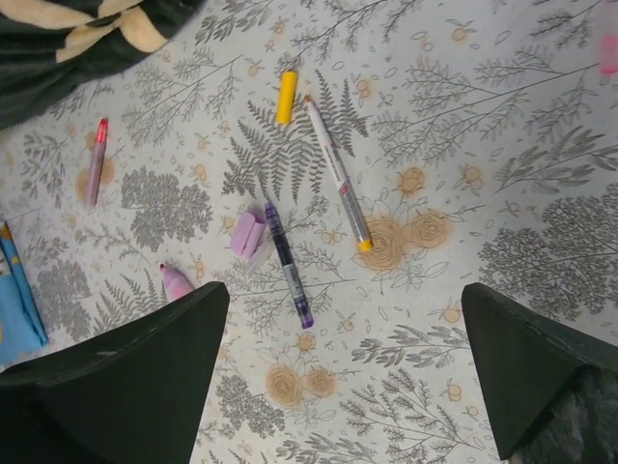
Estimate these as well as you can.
Prompt: At what distance from the camera does the point at (313, 404) appear in centimeters? A rough figure will do.
Response: 38

Prompt: Range to the point at (540, 198) in centimeters? A rough figure will do.
Response: 27

Prompt: Looking at this photo, what's the depth of the point at (79, 36) in centimeters? A rough figure will do.
Response: 39

Prompt: Which is closer to where the photo was taken from, the point at (463, 43) or the point at (164, 293)?
Response: point at (463, 43)

